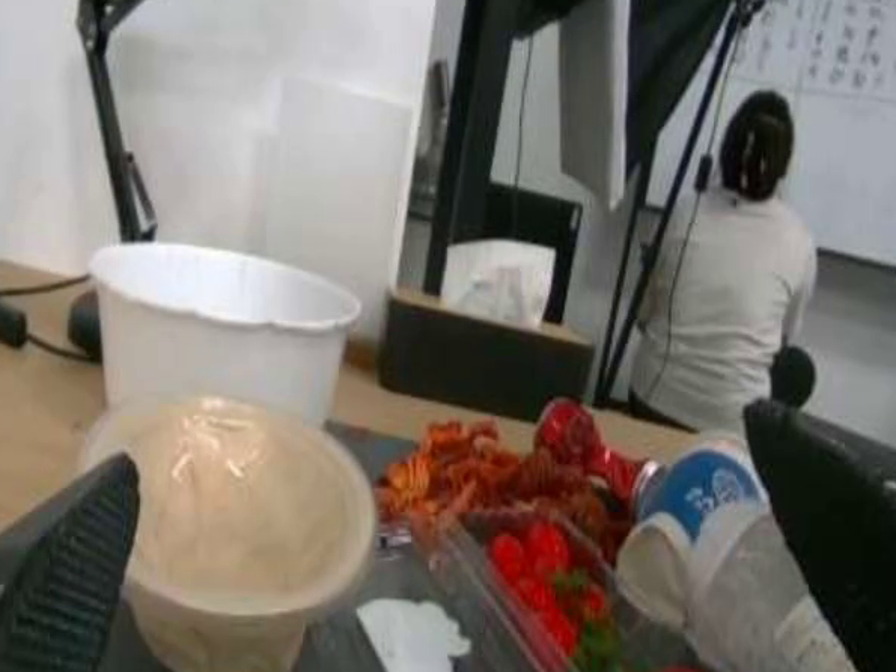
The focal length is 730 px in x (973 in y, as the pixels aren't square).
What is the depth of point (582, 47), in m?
1.438
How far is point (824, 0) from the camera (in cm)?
240.4
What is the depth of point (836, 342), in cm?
300.1
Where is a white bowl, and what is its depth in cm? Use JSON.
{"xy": [196, 321], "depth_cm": 50.6}
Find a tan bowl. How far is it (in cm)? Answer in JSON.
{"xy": [256, 510], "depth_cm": 42.7}
